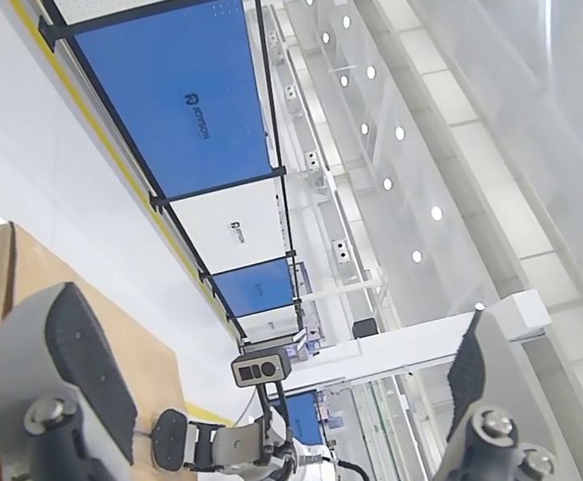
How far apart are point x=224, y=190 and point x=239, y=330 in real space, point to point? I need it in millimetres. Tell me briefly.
distance from point x=224, y=190 to point x=239, y=330 is roughly 2764 mm
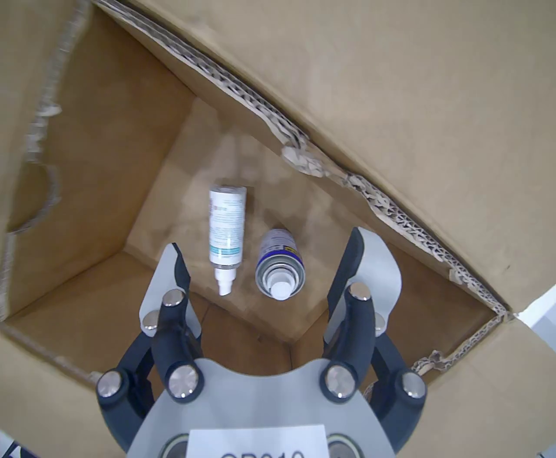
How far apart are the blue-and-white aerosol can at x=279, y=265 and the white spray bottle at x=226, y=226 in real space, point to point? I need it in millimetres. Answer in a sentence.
distance from the blue-and-white aerosol can at x=279, y=265 to the white spray bottle at x=226, y=226 is roughly 84 mm
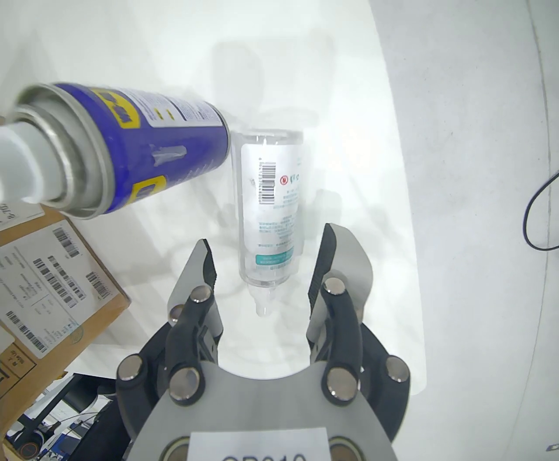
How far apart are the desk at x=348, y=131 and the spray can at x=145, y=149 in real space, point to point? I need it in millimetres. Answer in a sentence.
distance from the desk at x=348, y=131 to the spray can at x=145, y=149 is roughly 107 mm
